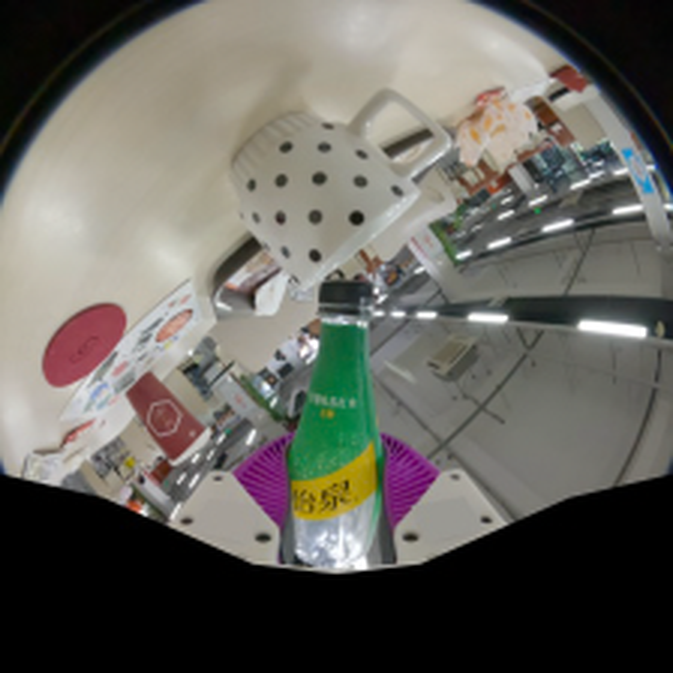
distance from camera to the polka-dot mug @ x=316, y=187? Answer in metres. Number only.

0.106

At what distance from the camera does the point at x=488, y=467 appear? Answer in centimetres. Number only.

250.1

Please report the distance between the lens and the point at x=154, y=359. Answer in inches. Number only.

11.6

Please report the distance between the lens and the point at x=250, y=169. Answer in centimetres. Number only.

11.2

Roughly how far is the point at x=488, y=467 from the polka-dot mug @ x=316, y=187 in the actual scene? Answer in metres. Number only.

3.454

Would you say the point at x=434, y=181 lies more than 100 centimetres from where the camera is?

no

